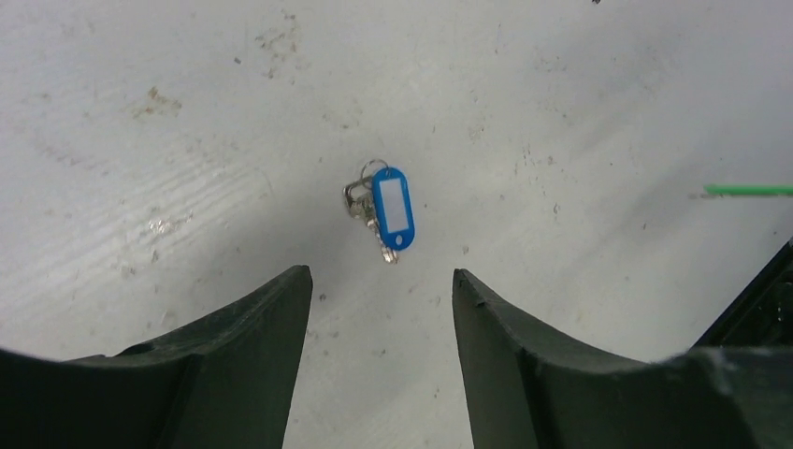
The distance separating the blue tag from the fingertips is 9.7 cm.
